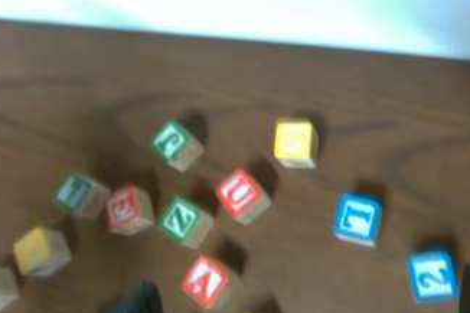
### Is the gripper's left side, from the camera's view, the side facing the green-lettered cube seen at (x=188, y=221)?
yes

### If the photo is rotated 180 degrees, on which side of the green-lettered cube seen at (x=188, y=221) does the yellow-topped cube seen at (x=296, y=134) appear, right or left?
left

